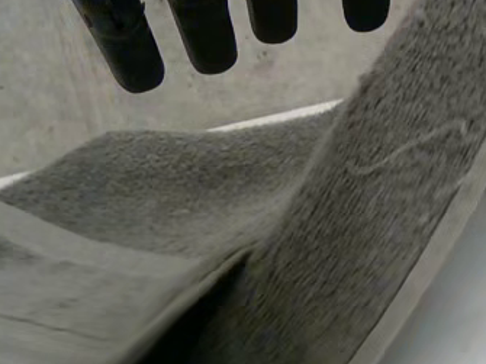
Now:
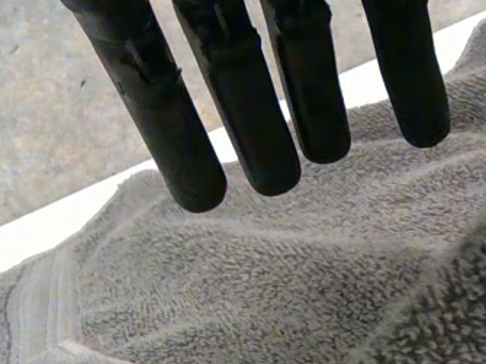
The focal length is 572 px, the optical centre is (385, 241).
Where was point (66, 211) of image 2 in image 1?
out of view
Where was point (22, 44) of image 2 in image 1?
out of view
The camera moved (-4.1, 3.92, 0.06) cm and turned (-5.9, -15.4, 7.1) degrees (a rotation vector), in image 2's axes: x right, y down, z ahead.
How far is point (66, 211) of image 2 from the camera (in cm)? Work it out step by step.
Match in image 1: out of view, so can't triangulate
Estimated depth: about 58.9 cm
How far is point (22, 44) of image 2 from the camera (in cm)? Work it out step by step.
Match in image 1: out of view, so can't triangulate
Estimated depth: about 56.9 cm
